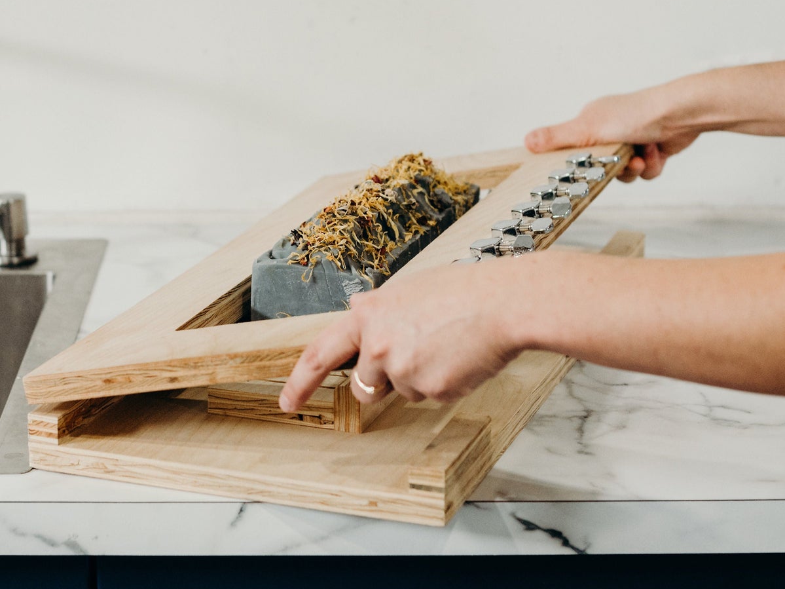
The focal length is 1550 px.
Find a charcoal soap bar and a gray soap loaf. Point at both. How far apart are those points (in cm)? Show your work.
Charcoal soap bar: pixel (348, 280), depth ≈ 105.6 cm
Gray soap loaf: pixel (357, 238), depth ≈ 109.6 cm
Offset across the image ≈ 2.7 cm
Depth offset = 109.6 − 105.6 = 4.0 cm
Distance = √(offset across the image² + depth offset²) = √(2.7² + 4.0²) = 4.8 cm
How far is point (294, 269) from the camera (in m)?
1.061
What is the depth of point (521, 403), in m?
1.049
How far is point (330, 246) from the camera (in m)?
1.074
